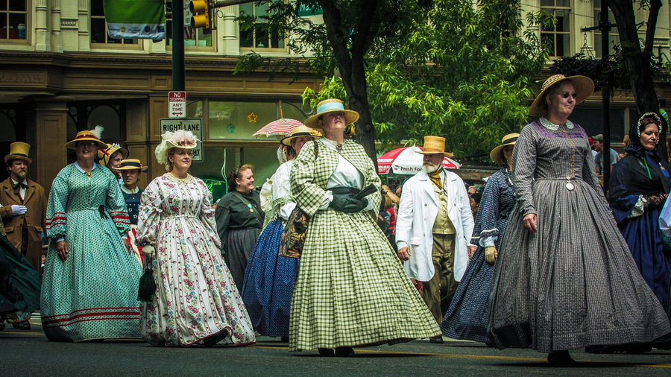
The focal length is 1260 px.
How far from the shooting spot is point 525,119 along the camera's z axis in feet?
83.7

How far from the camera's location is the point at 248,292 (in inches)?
448

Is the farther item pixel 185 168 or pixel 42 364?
pixel 185 168

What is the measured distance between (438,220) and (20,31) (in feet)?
60.3

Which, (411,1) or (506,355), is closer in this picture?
(506,355)

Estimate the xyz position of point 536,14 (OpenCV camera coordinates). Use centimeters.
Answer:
(459, -398, 2883)

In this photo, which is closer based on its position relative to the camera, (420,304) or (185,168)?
(420,304)

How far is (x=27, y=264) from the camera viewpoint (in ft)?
38.7

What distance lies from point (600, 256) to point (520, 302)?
1.87 ft

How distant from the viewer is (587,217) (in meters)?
7.90

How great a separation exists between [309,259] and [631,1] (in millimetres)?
6551

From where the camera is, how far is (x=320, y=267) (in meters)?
8.69

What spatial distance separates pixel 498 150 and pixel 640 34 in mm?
22913

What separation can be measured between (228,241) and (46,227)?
220 centimetres

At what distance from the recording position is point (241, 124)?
98.5ft

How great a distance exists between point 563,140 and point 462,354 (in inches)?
76.2

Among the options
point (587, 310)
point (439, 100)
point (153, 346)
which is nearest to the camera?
point (587, 310)

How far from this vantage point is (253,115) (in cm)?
3000

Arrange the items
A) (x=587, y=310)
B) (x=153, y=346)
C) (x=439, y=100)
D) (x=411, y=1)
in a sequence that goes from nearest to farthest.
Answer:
(x=587, y=310) → (x=153, y=346) → (x=411, y=1) → (x=439, y=100)

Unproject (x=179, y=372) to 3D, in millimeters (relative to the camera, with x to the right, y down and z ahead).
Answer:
(-897, 1059, 7238)

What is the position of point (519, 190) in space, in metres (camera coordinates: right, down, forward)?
(1.17, 0.01, 8.04)

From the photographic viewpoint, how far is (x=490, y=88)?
25.2 meters

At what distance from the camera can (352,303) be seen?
8.51 meters
